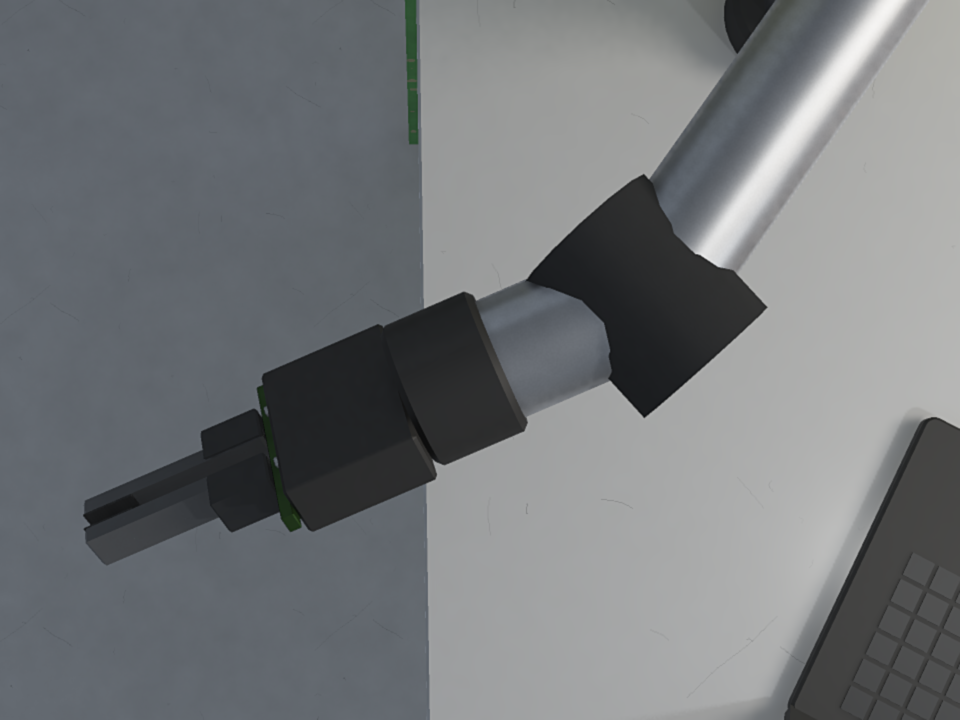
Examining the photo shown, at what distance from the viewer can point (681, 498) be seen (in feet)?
3.10

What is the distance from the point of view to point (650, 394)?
618 millimetres

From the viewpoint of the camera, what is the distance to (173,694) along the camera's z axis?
1.66 meters

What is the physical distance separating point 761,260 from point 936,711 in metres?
0.31

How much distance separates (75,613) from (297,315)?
1.414 ft

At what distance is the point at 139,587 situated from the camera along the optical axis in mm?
1671

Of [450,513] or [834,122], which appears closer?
[834,122]

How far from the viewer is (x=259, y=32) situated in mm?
1775

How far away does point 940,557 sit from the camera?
935 mm

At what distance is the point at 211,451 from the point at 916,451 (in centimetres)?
50.2

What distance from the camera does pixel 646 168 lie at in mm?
978

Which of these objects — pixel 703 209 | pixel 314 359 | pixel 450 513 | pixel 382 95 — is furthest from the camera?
pixel 382 95

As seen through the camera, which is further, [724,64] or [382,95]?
[382,95]

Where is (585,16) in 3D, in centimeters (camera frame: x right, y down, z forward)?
(7.3, -23.7, 99.2)

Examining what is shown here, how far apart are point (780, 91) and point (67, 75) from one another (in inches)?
51.97

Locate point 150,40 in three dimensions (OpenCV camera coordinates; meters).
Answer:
(-0.405, -0.392, 1.768)

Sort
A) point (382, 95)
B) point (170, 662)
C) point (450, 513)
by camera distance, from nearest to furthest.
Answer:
point (450, 513) → point (170, 662) → point (382, 95)

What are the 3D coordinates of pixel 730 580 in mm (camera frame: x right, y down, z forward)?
(164, 144, 940)

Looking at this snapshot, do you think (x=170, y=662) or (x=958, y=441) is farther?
(x=170, y=662)

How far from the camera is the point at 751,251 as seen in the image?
2.095 feet

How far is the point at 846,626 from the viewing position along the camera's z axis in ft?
3.04

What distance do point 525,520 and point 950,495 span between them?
0.28 metres

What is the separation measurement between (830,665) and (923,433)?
6.45 inches
